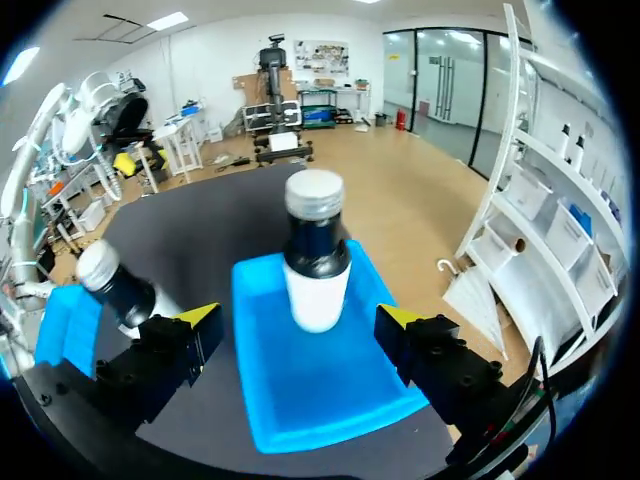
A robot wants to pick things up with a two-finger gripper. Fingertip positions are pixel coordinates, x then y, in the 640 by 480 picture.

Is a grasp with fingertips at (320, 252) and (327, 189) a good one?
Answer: Yes

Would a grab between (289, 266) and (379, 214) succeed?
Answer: No

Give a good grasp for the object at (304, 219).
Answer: [[272, 244], [359, 198]]

